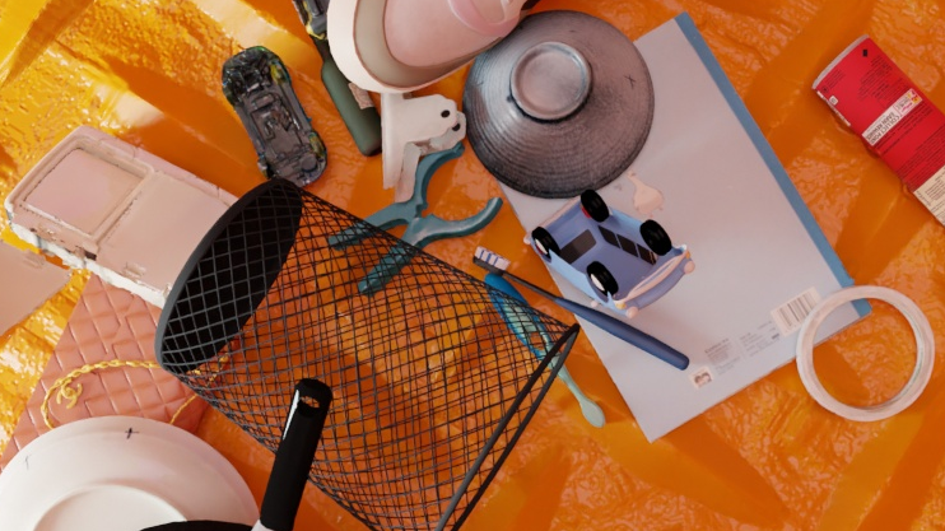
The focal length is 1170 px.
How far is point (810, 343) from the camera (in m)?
0.793
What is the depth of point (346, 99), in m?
0.822
